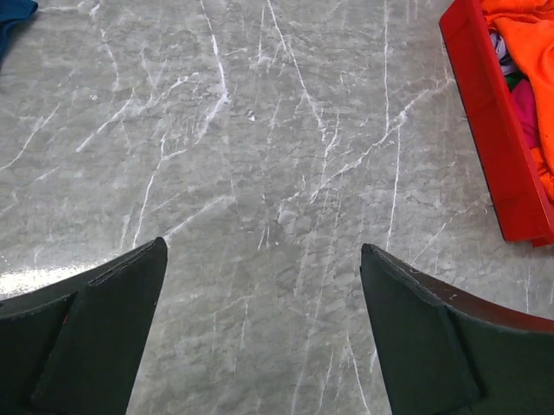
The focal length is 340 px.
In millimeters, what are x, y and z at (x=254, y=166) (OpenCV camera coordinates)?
(-26, -51, 400)

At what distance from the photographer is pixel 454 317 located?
0.072m

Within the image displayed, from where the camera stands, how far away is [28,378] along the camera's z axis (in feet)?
0.223

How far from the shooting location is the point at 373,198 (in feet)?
1.438

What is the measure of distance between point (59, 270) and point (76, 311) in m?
0.271

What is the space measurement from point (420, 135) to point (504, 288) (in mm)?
243

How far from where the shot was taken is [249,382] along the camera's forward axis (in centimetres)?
32.8

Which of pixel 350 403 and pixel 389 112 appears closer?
pixel 350 403

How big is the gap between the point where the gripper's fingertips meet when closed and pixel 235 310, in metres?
0.216

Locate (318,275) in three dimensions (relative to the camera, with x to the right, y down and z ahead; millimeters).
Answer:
(49, 74, 383)

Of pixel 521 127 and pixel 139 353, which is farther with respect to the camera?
pixel 521 127

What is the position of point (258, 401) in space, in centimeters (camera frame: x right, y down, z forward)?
(-1.7, 18.6, 32.6)

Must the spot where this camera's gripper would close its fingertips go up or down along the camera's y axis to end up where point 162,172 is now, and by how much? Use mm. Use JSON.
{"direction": "up", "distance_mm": 58}

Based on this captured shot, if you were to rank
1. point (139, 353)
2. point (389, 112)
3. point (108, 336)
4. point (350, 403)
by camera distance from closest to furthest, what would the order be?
point (108, 336) → point (139, 353) → point (350, 403) → point (389, 112)

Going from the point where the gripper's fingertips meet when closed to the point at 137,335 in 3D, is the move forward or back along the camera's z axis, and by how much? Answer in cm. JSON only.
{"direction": "back", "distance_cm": 2.9}

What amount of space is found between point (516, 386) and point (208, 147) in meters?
0.368

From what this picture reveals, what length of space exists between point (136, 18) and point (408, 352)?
468mm

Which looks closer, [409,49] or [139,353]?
[139,353]

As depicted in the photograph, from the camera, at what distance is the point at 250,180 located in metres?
0.393

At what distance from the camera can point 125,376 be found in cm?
11.1

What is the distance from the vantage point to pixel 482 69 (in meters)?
0.502

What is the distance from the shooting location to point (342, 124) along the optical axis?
0.459 m

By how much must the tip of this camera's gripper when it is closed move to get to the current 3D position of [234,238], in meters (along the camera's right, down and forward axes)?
(-0.039, 0.013, 0.217)

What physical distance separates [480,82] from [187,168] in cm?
45.3

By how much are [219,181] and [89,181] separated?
131 millimetres

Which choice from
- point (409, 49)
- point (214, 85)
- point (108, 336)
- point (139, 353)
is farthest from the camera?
point (409, 49)

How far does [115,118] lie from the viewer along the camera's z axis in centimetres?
36.6
